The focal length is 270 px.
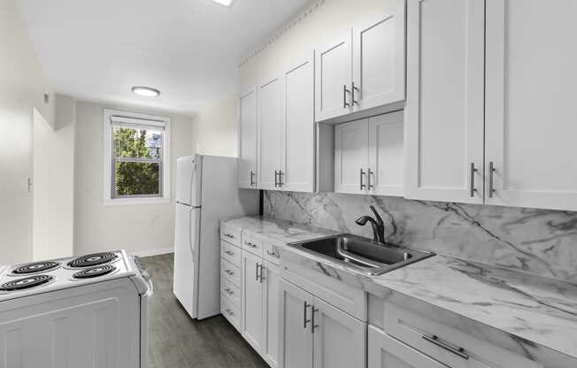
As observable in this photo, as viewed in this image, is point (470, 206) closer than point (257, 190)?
Yes

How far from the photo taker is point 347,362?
4.22 ft

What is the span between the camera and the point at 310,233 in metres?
2.15

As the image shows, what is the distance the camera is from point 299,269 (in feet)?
5.18

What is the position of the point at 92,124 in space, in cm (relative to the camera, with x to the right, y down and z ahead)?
(-318, -97, 439)

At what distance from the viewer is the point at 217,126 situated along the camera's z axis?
14.3 feet

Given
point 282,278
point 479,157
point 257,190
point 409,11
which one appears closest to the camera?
point 479,157

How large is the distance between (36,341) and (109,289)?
11.4 inches

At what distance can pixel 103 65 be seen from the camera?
3043 mm

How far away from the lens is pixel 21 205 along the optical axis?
85.1 inches

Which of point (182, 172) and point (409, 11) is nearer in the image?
point (409, 11)

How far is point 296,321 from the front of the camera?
159 cm

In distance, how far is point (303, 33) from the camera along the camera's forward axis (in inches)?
87.8

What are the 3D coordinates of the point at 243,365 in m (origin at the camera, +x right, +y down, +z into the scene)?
(-0.33, 1.35, 2.01)

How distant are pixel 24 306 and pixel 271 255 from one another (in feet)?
4.10

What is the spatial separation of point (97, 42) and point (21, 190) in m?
1.48

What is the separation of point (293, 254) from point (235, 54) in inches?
88.3

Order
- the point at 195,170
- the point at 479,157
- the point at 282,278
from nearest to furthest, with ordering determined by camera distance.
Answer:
the point at 479,157 < the point at 282,278 < the point at 195,170

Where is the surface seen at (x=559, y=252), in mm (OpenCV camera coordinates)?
(1149, 290, 1146)

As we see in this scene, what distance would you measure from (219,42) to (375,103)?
6.00 feet

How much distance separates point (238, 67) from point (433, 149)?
8.35 feet

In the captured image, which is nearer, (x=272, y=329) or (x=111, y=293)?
(x=111, y=293)

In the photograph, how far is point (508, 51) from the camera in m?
1.02
